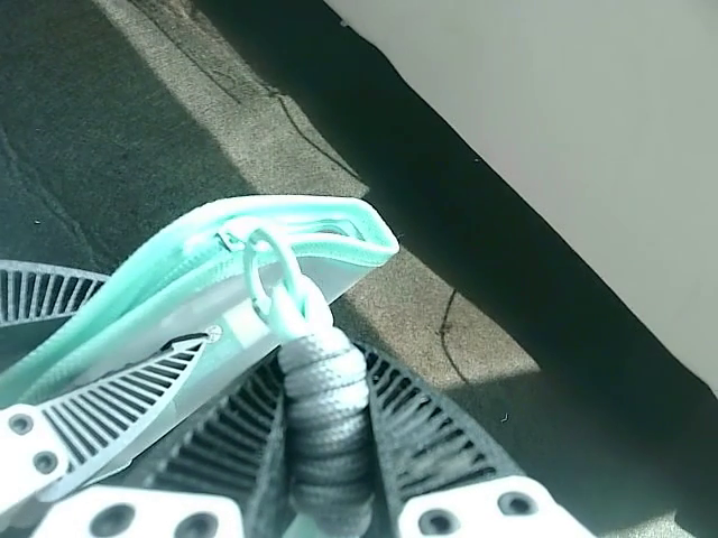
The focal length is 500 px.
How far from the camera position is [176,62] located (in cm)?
40.0

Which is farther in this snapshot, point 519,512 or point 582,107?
point 582,107

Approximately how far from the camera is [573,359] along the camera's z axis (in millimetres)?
404

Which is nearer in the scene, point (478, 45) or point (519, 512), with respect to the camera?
point (519, 512)

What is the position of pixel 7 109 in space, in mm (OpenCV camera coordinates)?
(-252, -111, 349)

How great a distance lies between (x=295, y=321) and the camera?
11.6 centimetres

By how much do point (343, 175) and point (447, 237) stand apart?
97mm

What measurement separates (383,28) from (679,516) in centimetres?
43.6

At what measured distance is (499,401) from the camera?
374 millimetres

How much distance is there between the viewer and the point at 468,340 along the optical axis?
385 millimetres

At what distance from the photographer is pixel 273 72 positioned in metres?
0.42

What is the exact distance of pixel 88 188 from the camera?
34.6 centimetres

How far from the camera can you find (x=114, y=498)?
71mm

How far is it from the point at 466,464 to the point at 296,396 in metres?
0.04

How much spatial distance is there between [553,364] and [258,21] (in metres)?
0.37

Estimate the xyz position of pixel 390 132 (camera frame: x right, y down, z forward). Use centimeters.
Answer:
(1.7, -11.7, 43.2)

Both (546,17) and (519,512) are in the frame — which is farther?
(546,17)
